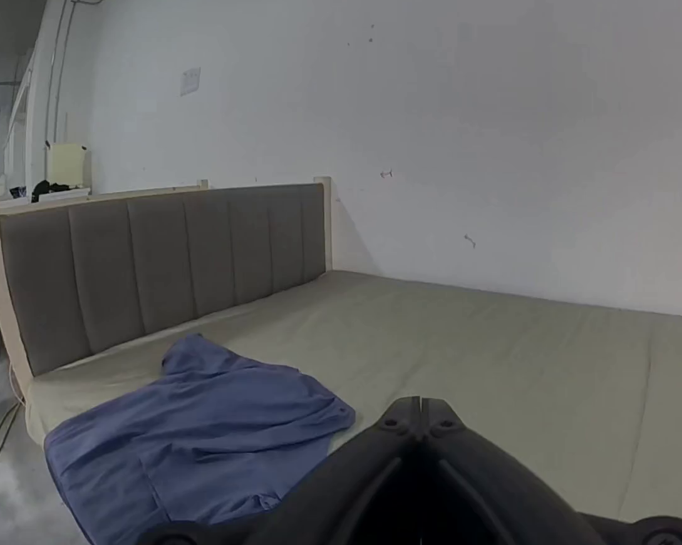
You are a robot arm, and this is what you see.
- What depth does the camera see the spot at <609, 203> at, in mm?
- ~856 millimeters
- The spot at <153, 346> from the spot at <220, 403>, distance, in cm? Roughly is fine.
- ~34 centimeters
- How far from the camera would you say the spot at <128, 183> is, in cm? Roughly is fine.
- ~246 centimeters
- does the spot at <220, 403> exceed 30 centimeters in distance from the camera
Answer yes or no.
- yes
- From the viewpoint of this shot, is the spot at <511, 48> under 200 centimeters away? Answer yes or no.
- yes
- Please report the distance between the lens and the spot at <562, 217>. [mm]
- ~958 millimeters
